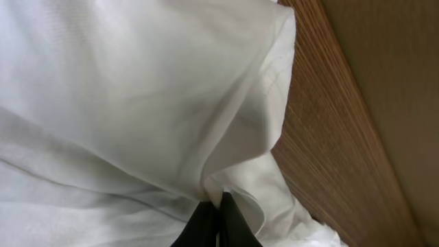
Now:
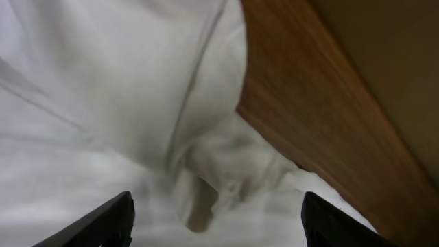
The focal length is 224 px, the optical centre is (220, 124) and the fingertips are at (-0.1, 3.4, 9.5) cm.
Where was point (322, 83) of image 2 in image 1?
[337, 122]
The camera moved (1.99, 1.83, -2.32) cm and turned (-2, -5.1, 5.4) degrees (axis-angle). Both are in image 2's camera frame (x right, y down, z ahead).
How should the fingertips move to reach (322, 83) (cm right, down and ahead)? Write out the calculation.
Same point in image 1: (337, 122)
Lens distortion: small
Corrected for the turn = (337, 122) rotated by (2, 5.1, -5.4) degrees = (363, 101)
Disparity in x = 363 - 322 = 41 px
Pixels from centre = 363 - 220 = 143 px
Depth = (focal length * move right - pixels from centre * move ahead) / disparity = (224 * 1.99 - 143 * (-2.32)) / 41 = (445.76 - (-331.76)) / 41 = 777.52 / 41 = 19.0 cm
Right of the camera = (x - centre x) * depth / focal length = (322 - 220) * 19.0 / 224 = 8.7 cm
Down from the camera = (y - centre y) * depth / focal length = (83 - 124) * 19.0 / 224 = -3.5 cm
Offset = (right, down, depth) - fingertips = (8.7, -3.5, 19.0) - (-0.1, 3.4, 9.5) = (8.8, -6.9, 9.5) cm
Would the fingertips close on that exact spot? no
